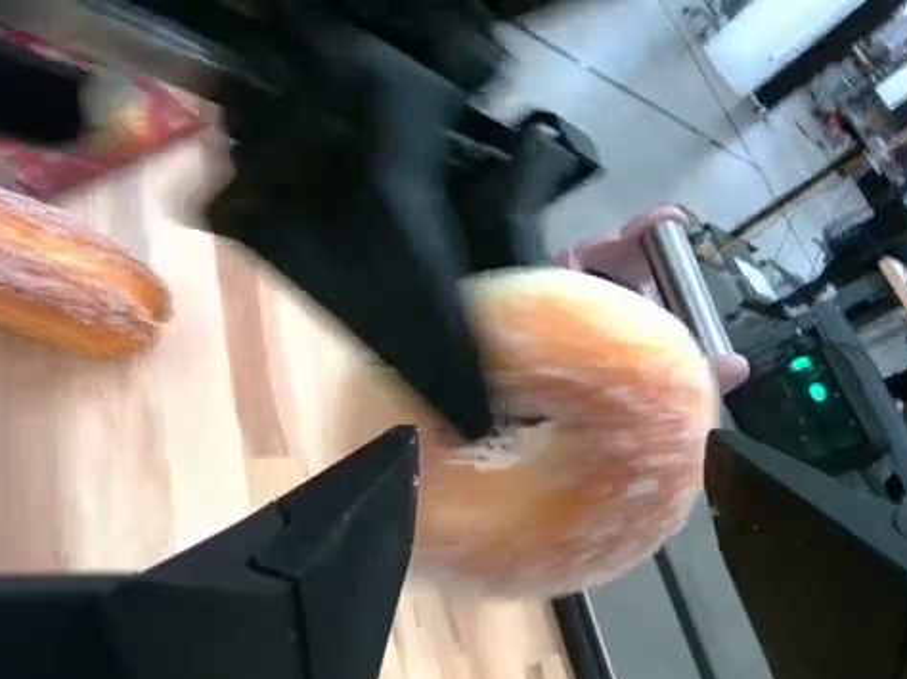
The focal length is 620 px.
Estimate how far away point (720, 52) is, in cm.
497.2
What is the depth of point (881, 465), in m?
2.99
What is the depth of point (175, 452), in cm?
36.6
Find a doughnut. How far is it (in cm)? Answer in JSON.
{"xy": [592, 440], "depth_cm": 13.2}
